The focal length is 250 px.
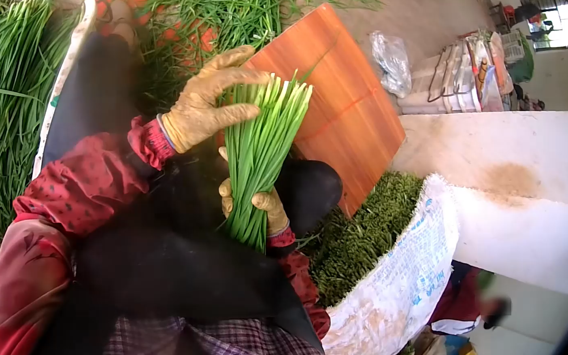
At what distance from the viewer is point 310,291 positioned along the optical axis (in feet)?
1.428

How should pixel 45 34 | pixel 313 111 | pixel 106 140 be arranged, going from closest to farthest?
pixel 106 140
pixel 45 34
pixel 313 111

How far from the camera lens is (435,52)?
148.0 centimetres

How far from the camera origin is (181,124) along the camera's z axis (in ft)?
0.880

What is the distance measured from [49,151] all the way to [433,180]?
1.016 meters

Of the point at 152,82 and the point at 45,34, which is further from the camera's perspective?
the point at 152,82

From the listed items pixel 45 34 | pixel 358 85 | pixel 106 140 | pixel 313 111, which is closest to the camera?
pixel 106 140

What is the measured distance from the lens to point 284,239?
0.421m

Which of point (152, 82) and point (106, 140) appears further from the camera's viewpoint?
point (152, 82)

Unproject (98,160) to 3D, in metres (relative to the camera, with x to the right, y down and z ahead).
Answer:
(-0.214, -0.014, 0.231)

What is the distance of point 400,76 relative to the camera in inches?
42.02

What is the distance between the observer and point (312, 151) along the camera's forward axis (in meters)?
0.642

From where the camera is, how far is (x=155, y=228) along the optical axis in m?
0.263

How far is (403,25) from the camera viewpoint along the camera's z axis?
1.239 metres

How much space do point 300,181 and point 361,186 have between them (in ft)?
1.157

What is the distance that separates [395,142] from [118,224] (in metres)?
0.844

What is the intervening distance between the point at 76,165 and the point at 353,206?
0.714 meters

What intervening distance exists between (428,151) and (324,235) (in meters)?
0.546

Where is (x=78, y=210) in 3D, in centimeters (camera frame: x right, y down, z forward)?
(-22.2, 4.7, 20.4)

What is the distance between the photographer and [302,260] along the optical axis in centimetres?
43.5

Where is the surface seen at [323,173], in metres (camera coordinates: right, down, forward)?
(0.077, -0.007, 0.488)

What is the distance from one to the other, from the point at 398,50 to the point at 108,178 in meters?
1.270

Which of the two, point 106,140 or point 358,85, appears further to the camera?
point 358,85
